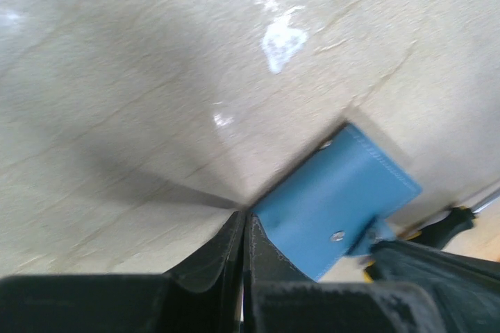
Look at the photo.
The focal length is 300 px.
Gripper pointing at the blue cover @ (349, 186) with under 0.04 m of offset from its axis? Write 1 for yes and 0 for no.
0
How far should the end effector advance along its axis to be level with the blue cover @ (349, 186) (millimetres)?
15 mm.
